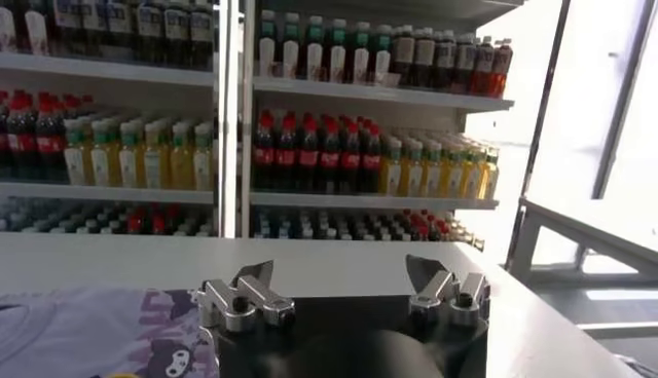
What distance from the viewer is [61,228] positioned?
106.8 cm

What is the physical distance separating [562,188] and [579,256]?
520 mm

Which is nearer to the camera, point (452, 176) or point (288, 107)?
point (452, 176)

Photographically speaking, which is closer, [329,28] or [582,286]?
[329,28]

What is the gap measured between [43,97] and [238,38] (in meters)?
0.716

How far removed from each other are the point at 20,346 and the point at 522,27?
6.533ft

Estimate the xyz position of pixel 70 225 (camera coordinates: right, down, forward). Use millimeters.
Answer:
(-860, 106, 1106)

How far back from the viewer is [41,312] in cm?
36.0

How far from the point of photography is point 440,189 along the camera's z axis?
120.6cm

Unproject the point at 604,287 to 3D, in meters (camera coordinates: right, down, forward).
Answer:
(1.732, 0.601, 2.160)

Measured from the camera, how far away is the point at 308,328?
0.157 m

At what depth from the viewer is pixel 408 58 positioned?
1106mm

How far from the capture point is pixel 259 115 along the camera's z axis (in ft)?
4.274

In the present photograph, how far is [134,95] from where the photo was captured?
129.7 centimetres

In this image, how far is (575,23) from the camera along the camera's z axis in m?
1.728

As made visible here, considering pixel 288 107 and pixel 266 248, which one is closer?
pixel 266 248

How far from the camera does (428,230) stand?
122.6 cm

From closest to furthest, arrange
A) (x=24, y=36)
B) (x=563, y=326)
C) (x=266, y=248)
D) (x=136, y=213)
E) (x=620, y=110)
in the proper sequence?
(x=563, y=326) → (x=266, y=248) → (x=24, y=36) → (x=136, y=213) → (x=620, y=110)

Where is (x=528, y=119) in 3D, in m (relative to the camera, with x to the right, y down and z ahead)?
(1.015, -0.380, 1.757)

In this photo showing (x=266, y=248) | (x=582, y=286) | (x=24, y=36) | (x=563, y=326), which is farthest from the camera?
(x=582, y=286)

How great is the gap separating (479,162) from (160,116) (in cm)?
114.8

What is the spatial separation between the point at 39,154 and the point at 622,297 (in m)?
2.927

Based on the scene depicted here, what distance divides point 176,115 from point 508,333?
132.0cm
